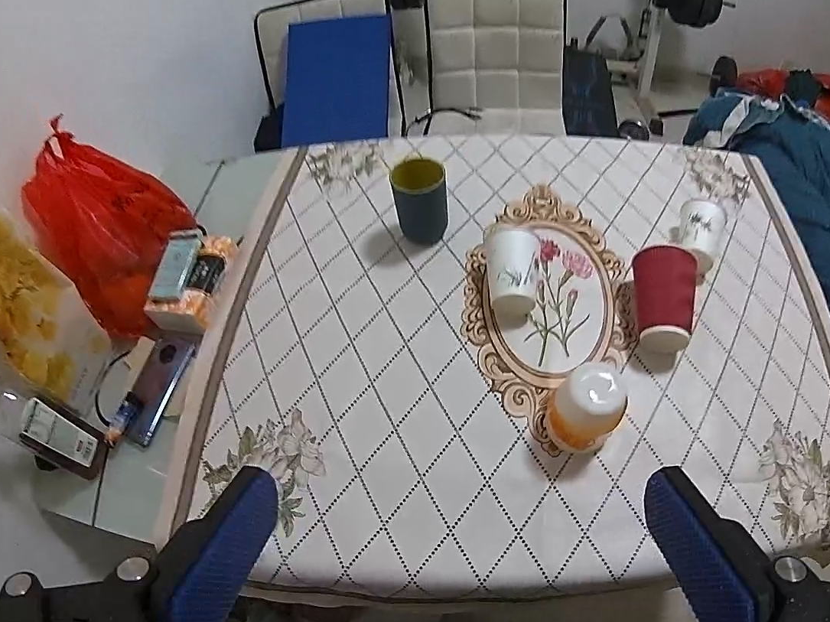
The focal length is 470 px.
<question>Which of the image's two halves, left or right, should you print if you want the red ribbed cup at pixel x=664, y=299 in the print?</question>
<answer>Right.</answer>
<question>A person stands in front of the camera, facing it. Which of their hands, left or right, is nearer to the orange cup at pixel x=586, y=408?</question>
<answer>Left.</answer>
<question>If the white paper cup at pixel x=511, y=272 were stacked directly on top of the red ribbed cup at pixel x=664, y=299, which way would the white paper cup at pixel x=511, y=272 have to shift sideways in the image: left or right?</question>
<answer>Right.</answer>
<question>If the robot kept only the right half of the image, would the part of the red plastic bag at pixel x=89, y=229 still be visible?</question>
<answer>No.</answer>
